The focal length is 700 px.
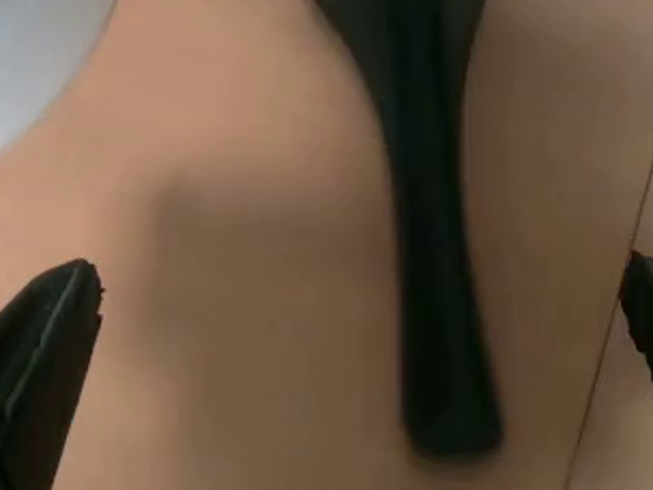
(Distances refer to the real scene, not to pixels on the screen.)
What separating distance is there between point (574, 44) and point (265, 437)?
137mm

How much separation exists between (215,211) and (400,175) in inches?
1.99

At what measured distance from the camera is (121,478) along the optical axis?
16.6 cm

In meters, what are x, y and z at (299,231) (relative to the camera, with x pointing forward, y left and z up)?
(0.185, 0.007, 0.003)

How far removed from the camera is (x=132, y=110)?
0.20 metres

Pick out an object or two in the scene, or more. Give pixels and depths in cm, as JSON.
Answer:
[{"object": "spoon", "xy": [428, 231], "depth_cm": 16.7}]

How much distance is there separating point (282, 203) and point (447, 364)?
61 millimetres

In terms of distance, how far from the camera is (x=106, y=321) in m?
0.18

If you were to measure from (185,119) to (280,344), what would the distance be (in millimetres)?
69

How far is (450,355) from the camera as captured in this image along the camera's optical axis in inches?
6.40

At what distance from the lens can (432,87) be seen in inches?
6.83

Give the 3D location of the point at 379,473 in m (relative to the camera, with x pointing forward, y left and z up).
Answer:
(0.164, -0.012, -0.054)

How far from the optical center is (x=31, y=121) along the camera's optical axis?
19.6 cm

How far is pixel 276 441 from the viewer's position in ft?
0.55

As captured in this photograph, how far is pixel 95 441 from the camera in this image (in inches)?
6.65
